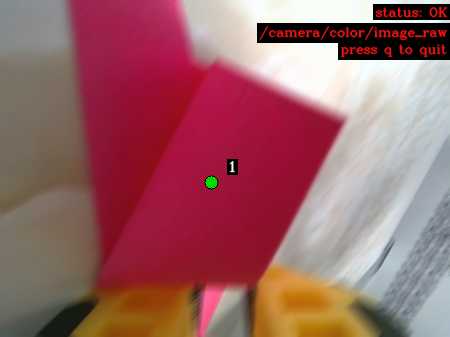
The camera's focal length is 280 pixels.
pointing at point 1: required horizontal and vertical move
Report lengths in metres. left: 0.00 m and up: 0.04 m
